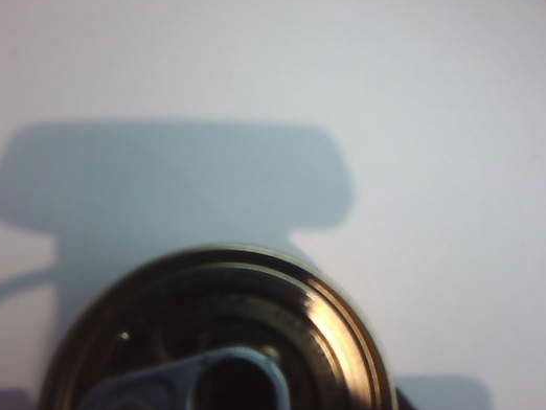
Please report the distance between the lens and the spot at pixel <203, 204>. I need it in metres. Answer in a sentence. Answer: The distance between the lens and the spot at pixel <203, 204> is 0.112 m.
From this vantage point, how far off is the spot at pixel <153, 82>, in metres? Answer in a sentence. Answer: The spot at pixel <153, 82> is at a depth of 0.115 m.
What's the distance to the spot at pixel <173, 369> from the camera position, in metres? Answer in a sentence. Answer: The z-distance from the camera to the spot at pixel <173, 369> is 0.071 m.
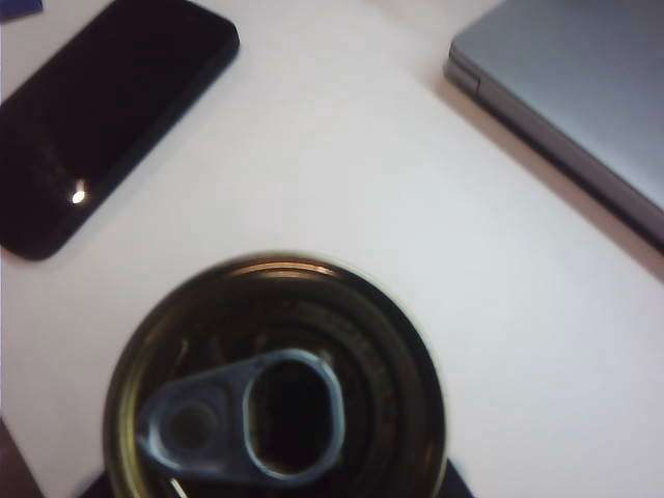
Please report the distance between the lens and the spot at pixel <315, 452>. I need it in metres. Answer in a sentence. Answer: The distance between the lens and the spot at pixel <315, 452> is 0.075 m.
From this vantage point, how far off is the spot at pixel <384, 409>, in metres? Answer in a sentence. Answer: The spot at pixel <384, 409> is at a depth of 0.078 m.
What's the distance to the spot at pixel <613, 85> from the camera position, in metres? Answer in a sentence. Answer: The z-distance from the camera to the spot at pixel <613, 85> is 0.231 m.
